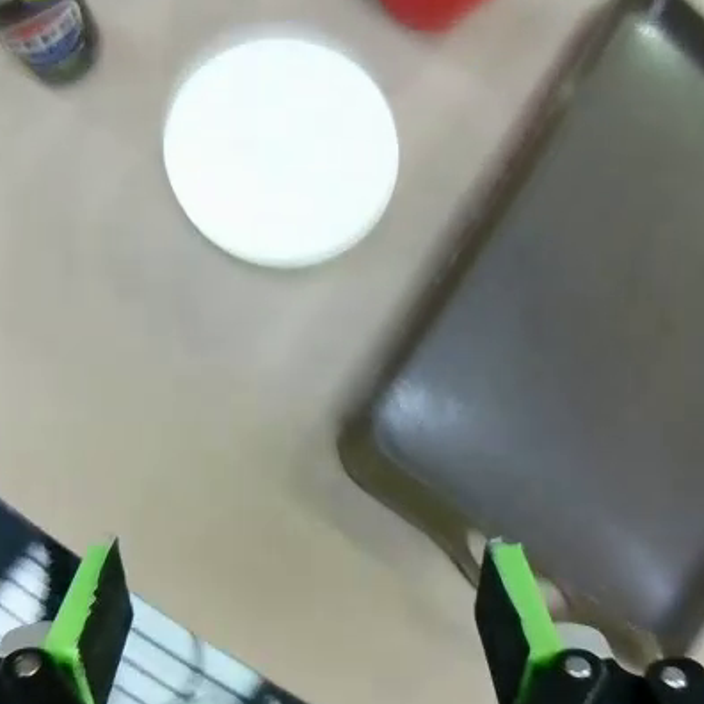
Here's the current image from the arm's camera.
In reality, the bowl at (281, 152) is 0.117 m wide.
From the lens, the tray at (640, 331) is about 0.358 m away.
